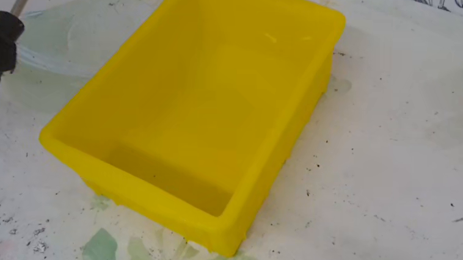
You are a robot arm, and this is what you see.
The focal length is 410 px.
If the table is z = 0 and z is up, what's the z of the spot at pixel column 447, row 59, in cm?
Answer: 0.0 cm.
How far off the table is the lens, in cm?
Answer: 33.2 cm.
